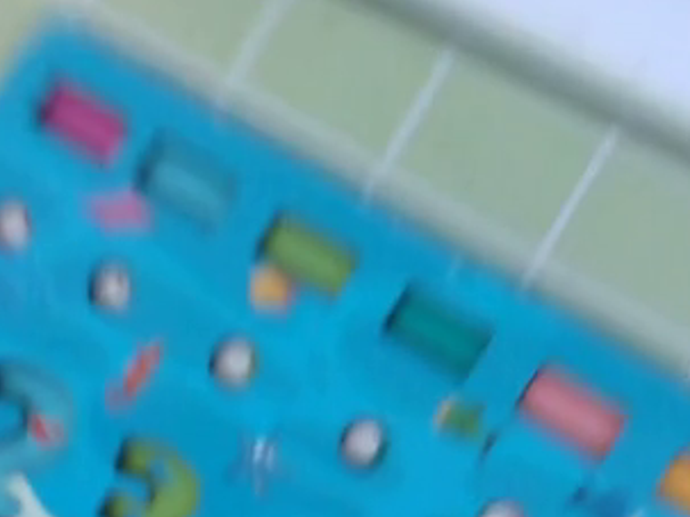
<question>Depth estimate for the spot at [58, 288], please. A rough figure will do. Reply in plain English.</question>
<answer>Around 35 centimetres.</answer>
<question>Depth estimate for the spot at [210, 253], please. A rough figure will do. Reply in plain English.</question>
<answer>Around 35 centimetres.</answer>
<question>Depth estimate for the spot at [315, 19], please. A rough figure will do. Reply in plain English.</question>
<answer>Around 37 centimetres.</answer>
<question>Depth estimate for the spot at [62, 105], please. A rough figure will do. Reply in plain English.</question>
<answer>Around 37 centimetres.</answer>
